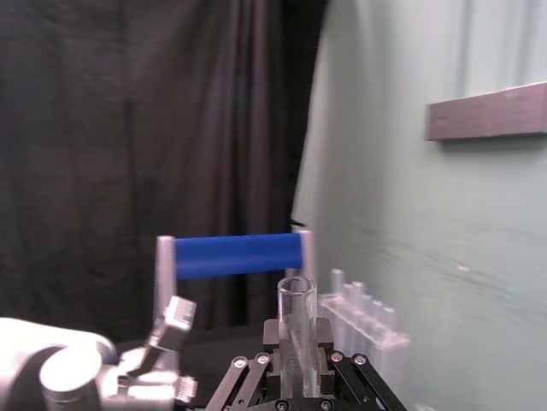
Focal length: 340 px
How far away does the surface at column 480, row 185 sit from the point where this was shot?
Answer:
about 0.736 meters
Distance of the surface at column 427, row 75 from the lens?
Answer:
about 0.857 meters
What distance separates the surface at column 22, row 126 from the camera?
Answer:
about 1.062 meters
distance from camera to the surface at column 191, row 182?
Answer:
about 1.199 meters
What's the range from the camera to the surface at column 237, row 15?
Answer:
about 1.009 meters
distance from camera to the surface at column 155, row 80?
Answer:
about 1.134 meters
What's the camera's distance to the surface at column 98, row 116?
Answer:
about 1.109 meters
